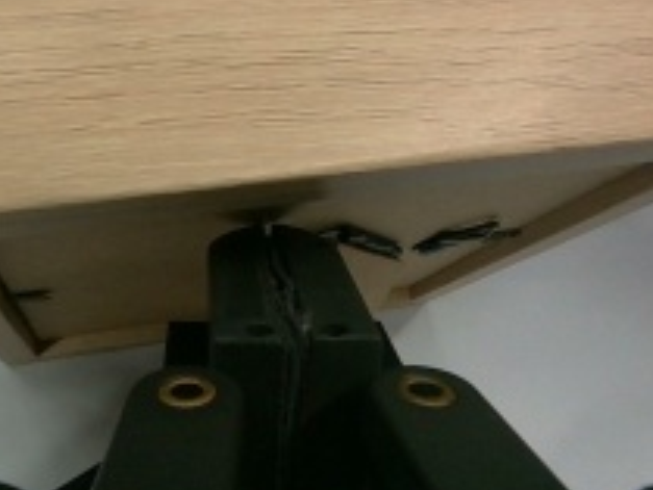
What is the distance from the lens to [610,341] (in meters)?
0.21

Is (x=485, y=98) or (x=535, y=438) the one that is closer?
(x=485, y=98)

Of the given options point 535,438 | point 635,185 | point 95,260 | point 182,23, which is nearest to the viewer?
point 182,23

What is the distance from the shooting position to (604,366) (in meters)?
0.21

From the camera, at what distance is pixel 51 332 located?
0.16m

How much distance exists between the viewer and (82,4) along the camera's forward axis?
2.65 inches

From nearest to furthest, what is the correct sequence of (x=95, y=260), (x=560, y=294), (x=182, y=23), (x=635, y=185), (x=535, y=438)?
(x=182, y=23)
(x=95, y=260)
(x=635, y=185)
(x=535, y=438)
(x=560, y=294)

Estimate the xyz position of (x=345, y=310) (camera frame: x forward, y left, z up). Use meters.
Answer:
(0.078, -0.002, -0.007)

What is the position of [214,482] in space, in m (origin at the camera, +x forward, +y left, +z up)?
(0.056, 0.010, -0.020)

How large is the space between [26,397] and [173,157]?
0.12 meters

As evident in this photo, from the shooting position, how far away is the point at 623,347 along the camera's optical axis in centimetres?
21.3

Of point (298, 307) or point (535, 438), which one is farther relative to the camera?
point (535, 438)

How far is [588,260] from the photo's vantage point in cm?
23.3

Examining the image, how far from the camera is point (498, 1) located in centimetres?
8.2

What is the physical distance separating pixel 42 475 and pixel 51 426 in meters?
0.01

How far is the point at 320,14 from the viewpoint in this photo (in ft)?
0.24

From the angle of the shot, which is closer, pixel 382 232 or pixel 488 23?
pixel 488 23

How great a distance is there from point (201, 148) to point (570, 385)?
0.16m

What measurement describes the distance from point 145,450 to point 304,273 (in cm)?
3.2

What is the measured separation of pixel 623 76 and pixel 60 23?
0.07m

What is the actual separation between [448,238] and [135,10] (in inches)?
3.20

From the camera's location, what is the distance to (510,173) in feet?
0.27

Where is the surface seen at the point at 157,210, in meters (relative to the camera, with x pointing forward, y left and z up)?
(0.070, 0.018, 0.004)
